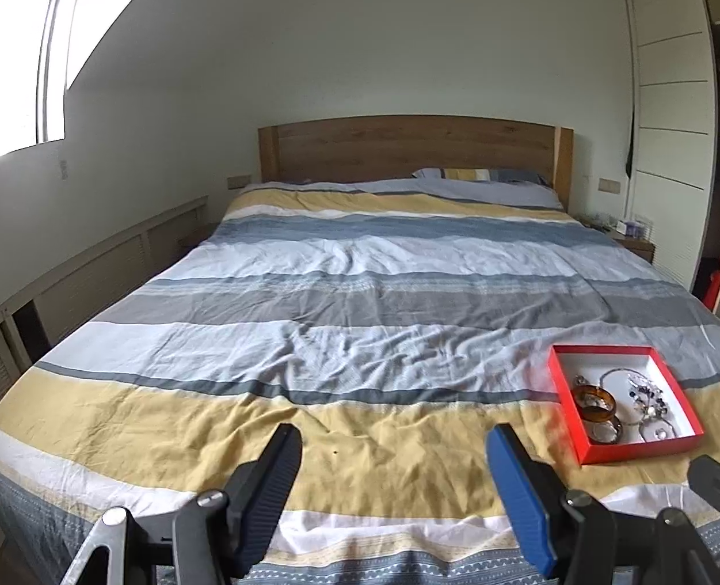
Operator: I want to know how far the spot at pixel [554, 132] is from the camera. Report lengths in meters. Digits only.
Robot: 1.709
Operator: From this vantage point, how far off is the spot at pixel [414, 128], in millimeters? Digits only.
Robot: 1843
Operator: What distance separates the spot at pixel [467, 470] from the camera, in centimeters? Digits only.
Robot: 32.5
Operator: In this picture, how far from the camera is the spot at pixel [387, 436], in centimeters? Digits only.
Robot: 39.3
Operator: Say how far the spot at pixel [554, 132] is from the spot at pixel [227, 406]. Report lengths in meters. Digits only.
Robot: 2.134
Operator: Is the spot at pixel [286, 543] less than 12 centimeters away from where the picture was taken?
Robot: no
